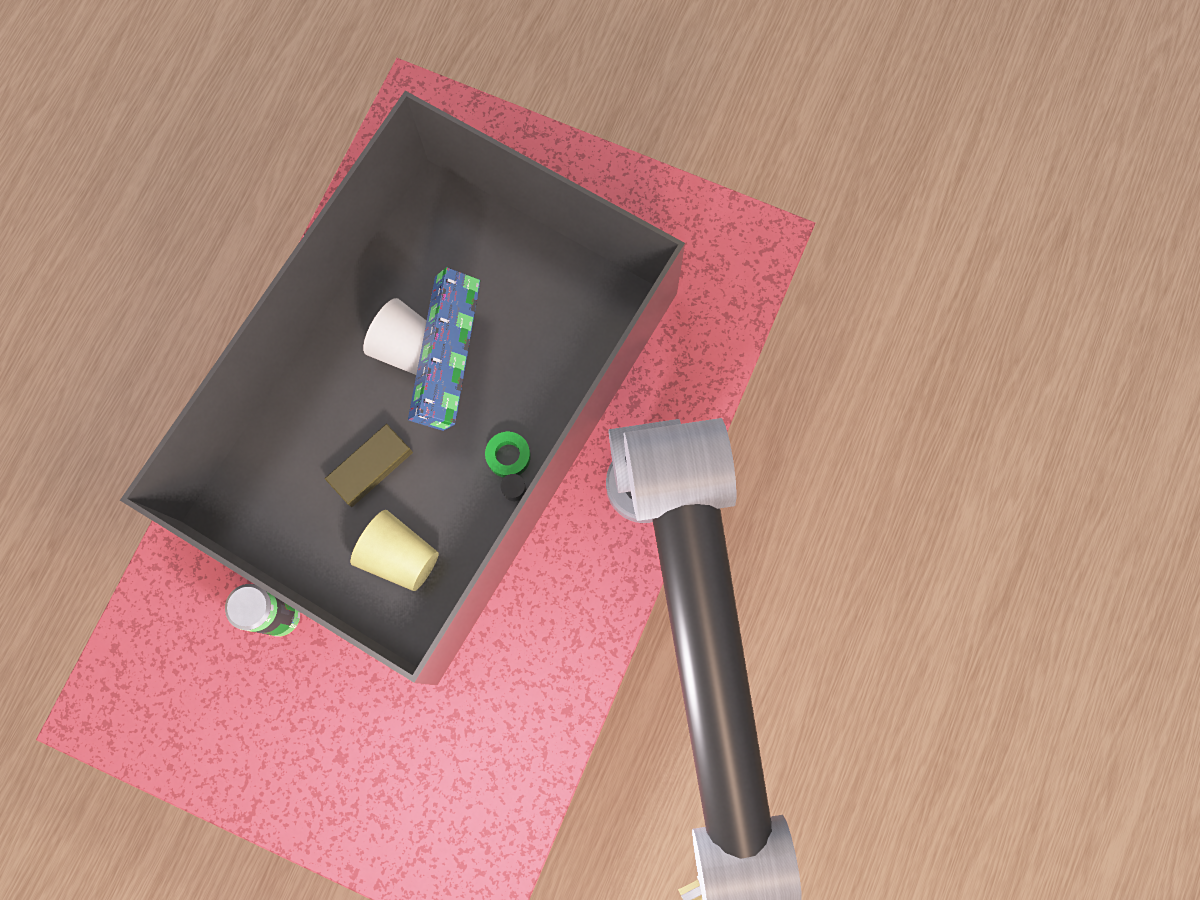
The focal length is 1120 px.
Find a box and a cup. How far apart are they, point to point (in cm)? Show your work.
Box: at (444, 350), depth ≈ 137.3 cm
Cup: at (396, 336), depth ≈ 141.0 cm
Offset in the image plane ≈ 6.9 cm
Depth offset = 141.0 − 137.3 = 3.7 cm
Total distance = √(offset in the image plane² + depth offset²) = √(6.9² + 3.7²) = 7.8 cm
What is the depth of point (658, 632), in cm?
201.9
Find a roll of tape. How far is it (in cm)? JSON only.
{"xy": [503, 441], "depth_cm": 143.9}
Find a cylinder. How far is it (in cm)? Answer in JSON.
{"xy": [513, 487], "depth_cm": 141.9}
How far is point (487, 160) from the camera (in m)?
1.429
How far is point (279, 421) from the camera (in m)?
1.467
